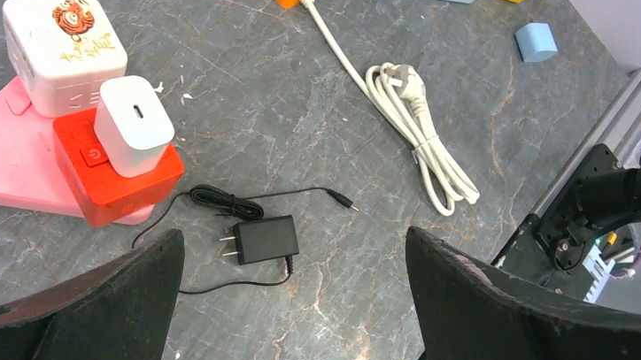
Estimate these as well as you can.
Input: If the image gets a direction arrow showing which way the gripper must move to reach the white cube socket at (66, 51), does it point left or right?
Output: left
Input: Counting pixel rows from the top of the image, which of the black adapter at (265, 236) or the white cube socket at (66, 51) has the lower row index?
Output: the white cube socket
Input: Moving the center of a region of interest from the white cube socket at (66, 51) over to the black adapter at (265, 236), is the horizontal move to the left or right?
Output: right
